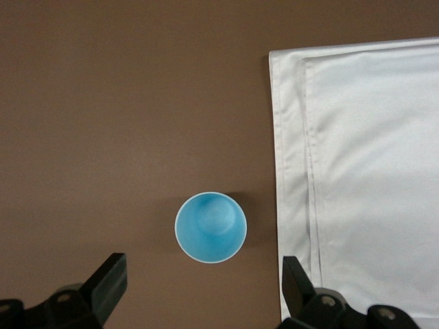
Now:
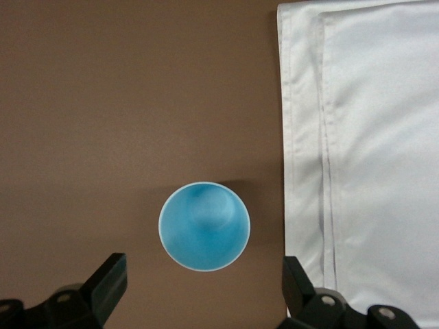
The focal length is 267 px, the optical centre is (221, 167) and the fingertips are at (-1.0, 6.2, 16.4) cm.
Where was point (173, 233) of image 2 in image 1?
[186, 235]
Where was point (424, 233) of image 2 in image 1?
[394, 236]
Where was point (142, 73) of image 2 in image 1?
[159, 105]
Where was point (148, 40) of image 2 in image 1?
[165, 79]
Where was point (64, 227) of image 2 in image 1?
[89, 233]
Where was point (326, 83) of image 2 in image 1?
[309, 113]
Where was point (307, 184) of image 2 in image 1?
[295, 195]
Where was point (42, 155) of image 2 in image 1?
[73, 172]
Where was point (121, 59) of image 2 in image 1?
[143, 94]
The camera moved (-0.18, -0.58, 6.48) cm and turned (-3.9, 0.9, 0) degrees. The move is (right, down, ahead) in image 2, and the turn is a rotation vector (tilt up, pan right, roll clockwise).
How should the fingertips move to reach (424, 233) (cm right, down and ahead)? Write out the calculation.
In image 1: (394, 236)
Lens distortion: small
With the camera's turn undone = (394, 236) rotated by (3.9, -0.9, 0) degrees = (386, 216)
Disparity in x = 386 − 424 = -38 px
Pixels from centre = 386 − 221 = 165 px
Depth = (focal length × move right − pixels from centre × move ahead) / disparity = (267 × (-0.18) − 165 × 6.48) / (-38) = (-48.06 − 1069.2) / (-38) = -1117.26 / (-38) = 29.4 cm
Right of the camera ≈ 22.6 cm
Down from the camera ≈ 7.4 cm
Offset = (right, down, depth) − fingertips = (22.6, 7.4, 29.4) − (-1.0, 6.2, 16.4) = (23.6, 1.2, 13.0) cm
Between the fingers? no
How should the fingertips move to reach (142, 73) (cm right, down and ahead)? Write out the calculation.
In image 1: (159, 105)
Lens distortion: small
With the camera's turn undone = (159, 105) rotated by (3.9, -0.9, 0) degrees = (153, 85)
Disparity in y = 85 − 73 = 12 px
Pixels from centre = 85 − 167 = -82 px
Depth = (focal length × move down − pixels from centre × move ahead) / disparity = (267 × (-0.58) − (-82) × 6.48) / 12 = (-154.86 − (-531.36)) / 12 = 376.5 / 12 = 31.4 cm
Right of the camera ≈ -9.4 cm
Down from the camera ≈ -11.1 cm
Offset = (right, down, depth) − fingertips = (-9.4, -11.1, 31.4) − (-1.0, 6.2, 16.4) = (-8.4, -17.3, 15.0) cm
Between the fingers? no
